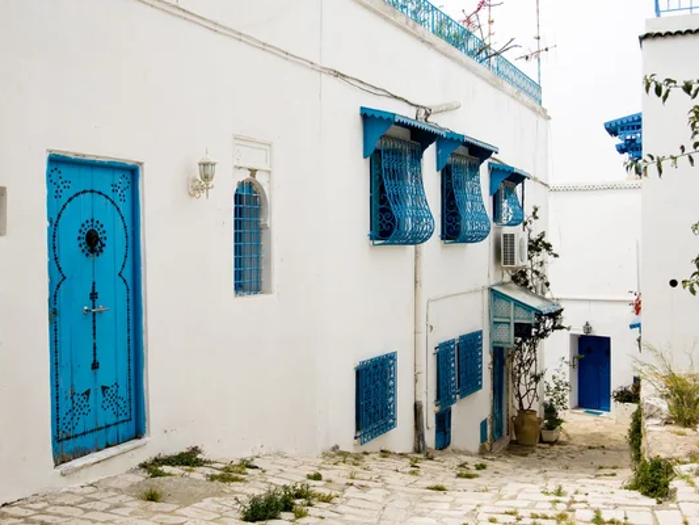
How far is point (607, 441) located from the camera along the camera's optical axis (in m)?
15.8

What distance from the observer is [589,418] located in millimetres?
19828

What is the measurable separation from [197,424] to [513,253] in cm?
817

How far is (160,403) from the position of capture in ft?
19.5

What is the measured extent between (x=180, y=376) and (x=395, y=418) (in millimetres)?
3788

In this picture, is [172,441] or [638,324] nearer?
[172,441]

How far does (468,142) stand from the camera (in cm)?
1088

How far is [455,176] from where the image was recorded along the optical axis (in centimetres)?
1112

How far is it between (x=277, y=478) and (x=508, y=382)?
29.8ft

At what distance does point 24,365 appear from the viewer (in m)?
4.85

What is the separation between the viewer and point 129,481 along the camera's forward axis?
548 centimetres

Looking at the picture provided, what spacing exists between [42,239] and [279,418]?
3.13 meters

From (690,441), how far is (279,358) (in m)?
3.76

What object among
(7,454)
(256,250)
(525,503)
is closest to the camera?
(7,454)

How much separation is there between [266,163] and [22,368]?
10.0ft

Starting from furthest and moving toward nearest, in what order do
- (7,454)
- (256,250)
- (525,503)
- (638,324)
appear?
(638,324) > (256,250) > (525,503) > (7,454)

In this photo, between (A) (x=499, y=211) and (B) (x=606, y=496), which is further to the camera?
(A) (x=499, y=211)

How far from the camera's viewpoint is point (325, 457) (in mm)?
7796

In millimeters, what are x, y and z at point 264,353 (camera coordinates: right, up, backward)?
(-759, -811, -7149)

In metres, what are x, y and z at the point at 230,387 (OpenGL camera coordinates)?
(-0.99, -1.04, -6.67)

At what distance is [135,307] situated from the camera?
5829 millimetres

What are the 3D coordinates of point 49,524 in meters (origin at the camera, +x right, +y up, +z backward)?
(-1.67, -1.45, -4.47)

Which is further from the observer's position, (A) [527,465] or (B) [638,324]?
(B) [638,324]
